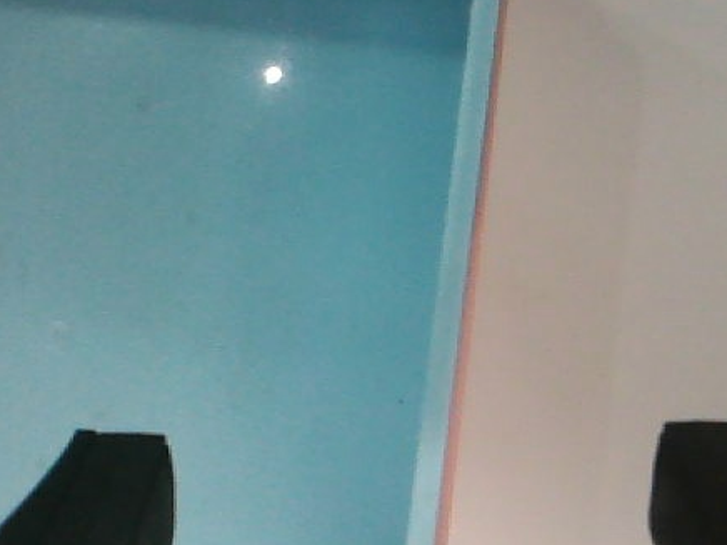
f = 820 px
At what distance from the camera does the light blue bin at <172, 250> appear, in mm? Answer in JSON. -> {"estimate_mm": 261}
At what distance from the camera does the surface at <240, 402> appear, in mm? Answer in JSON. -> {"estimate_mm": 252}
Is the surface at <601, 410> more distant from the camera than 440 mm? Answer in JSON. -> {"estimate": false}
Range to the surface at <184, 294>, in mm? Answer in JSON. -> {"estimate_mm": 259}
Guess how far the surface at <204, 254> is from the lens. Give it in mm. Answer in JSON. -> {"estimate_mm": 259}
